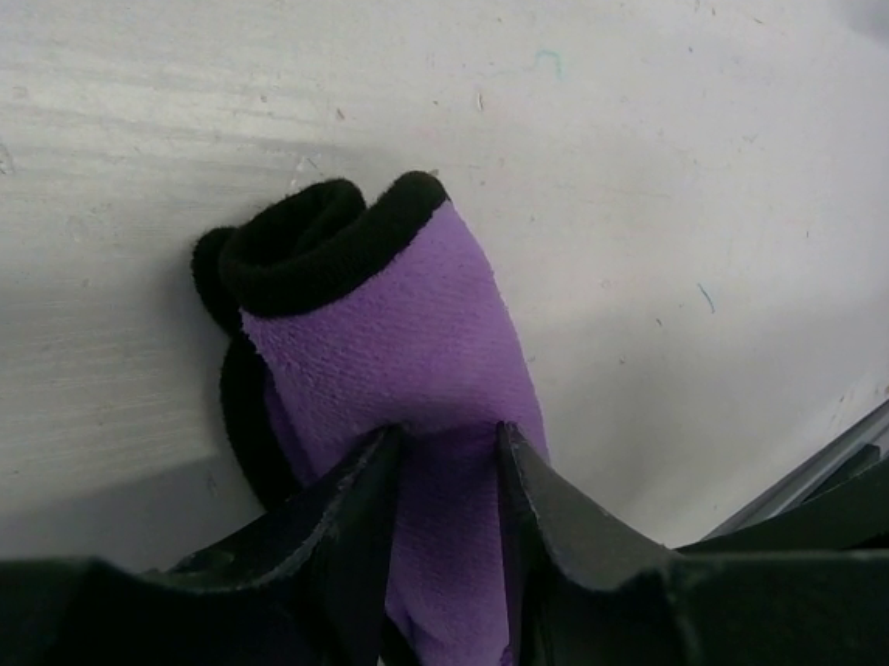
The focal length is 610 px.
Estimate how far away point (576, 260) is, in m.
0.23
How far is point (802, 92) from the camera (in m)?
0.36
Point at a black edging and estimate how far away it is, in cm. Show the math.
Location: (311, 247)
Opposite edges: (230, 290), (439, 185)
Span in the image = √((439 − 230)² + (290 − 185)²) = 234 px
Real span ≈ 4.7 cm
Distance from the camera = focal length × real span / span in the image = 610 × 4.7 / 234 = 12.3 cm
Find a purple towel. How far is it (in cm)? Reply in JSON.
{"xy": [376, 323], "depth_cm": 12.4}
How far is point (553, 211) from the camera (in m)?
0.22
